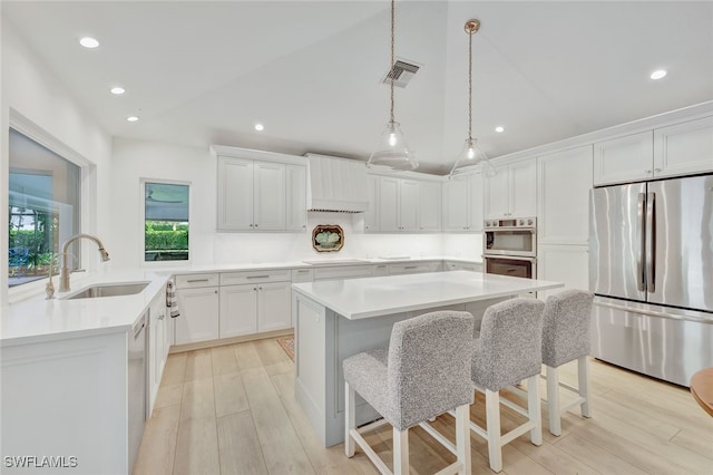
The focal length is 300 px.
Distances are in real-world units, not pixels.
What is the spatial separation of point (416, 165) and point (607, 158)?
2.33m

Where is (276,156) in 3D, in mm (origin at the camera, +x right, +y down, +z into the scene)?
(-1083, -1099, 4141)

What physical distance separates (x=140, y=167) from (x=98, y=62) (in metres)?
1.88

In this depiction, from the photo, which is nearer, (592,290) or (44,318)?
(44,318)

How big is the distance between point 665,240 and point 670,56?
151 cm

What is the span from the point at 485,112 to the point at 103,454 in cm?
407

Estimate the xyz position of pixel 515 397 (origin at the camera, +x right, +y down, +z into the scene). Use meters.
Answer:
(1.30, 1.30, 2.48)

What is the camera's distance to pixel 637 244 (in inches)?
114

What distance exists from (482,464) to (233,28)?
3.11m

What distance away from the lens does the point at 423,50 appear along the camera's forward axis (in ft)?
8.18

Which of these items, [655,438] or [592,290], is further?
[592,290]

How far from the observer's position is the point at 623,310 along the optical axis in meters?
3.00

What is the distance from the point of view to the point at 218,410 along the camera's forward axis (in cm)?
231

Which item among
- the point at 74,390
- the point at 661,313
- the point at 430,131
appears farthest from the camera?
the point at 430,131

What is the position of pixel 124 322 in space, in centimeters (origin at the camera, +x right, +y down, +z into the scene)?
(-110, 40, 144)

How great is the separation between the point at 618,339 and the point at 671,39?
8.50ft

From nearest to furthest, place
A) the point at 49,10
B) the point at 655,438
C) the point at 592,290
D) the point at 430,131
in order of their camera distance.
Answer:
the point at 49,10 → the point at 655,438 → the point at 592,290 → the point at 430,131

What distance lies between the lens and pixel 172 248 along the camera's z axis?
3.99 m

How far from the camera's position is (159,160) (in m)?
3.86

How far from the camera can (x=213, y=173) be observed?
408cm

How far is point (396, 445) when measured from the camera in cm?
143

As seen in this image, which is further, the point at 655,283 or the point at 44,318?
the point at 655,283

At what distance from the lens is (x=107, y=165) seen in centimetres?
346
